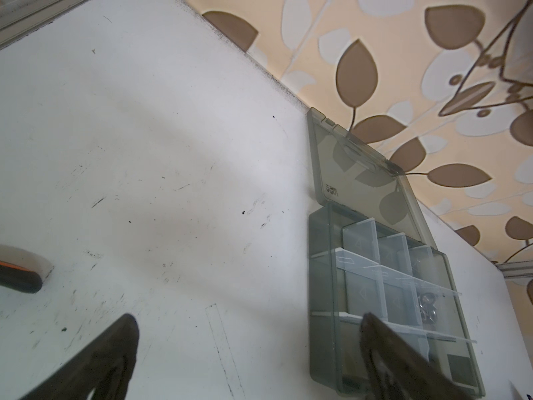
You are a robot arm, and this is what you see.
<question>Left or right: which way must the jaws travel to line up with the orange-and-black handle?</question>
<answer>Left</answer>
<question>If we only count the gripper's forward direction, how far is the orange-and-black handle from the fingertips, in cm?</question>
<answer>5.2 cm</answer>
